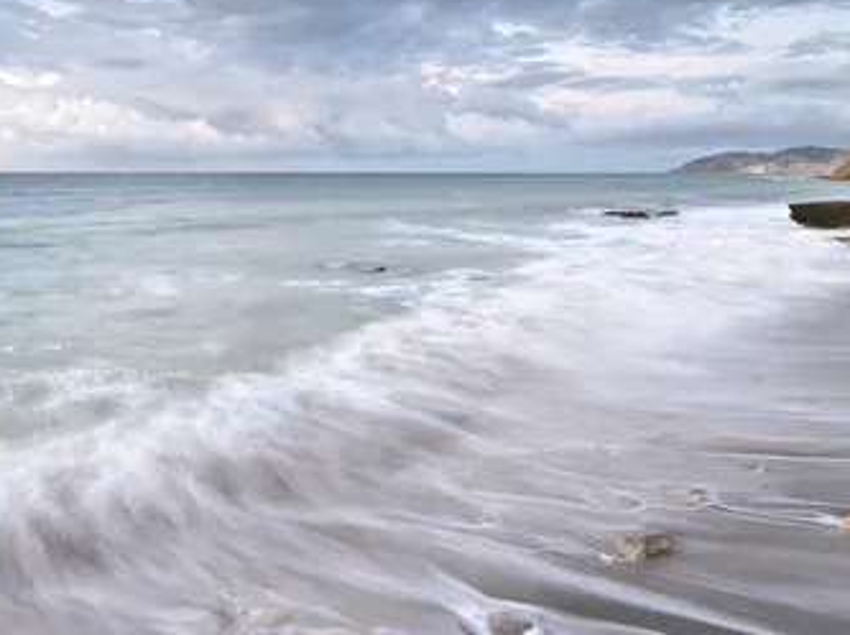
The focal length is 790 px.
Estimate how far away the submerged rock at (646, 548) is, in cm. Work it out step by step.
Edge pixels: (618, 552), (674, 540)
Physical size ≈ 38.1 cm
Size in the image = √((674 - 618)² + (552 - 540)²) = 57 px
Depth = focal length × physical size / size in the image = 790 × 38.1 / 57 = 528.1 cm
